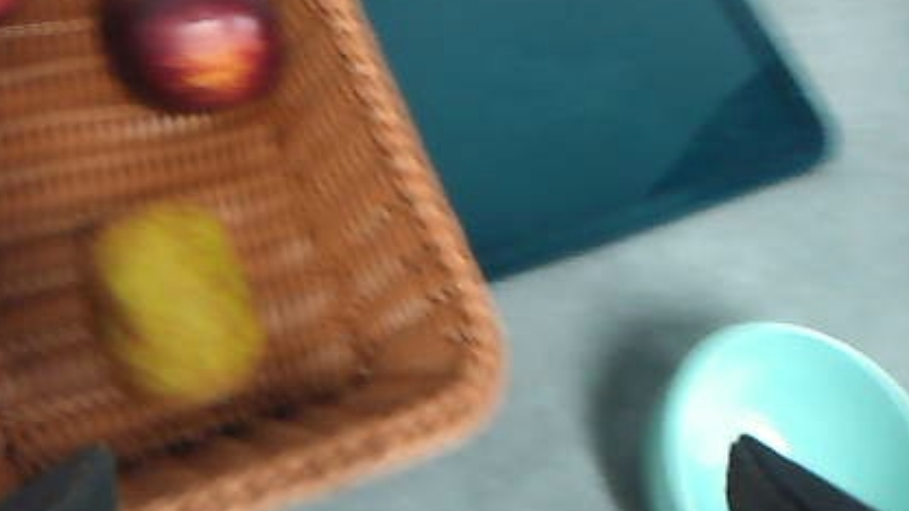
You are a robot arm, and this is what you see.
fingers to the golden-brown fruit at (173, 302) how far
No need to be exact.

21 cm.

